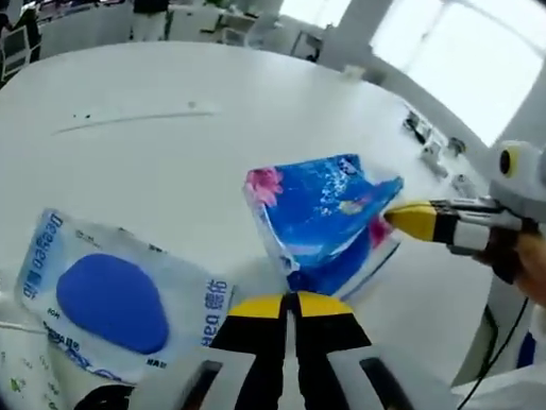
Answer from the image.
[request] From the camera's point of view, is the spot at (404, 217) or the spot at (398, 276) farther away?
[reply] spot at (398, 276)
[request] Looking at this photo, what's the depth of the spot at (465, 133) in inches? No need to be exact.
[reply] 56
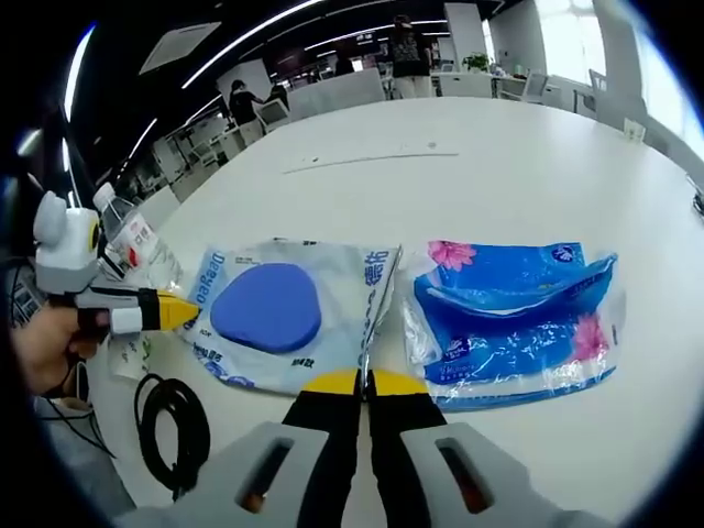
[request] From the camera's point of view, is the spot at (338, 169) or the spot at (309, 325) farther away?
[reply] spot at (338, 169)
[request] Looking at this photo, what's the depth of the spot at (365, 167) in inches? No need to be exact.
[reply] 12
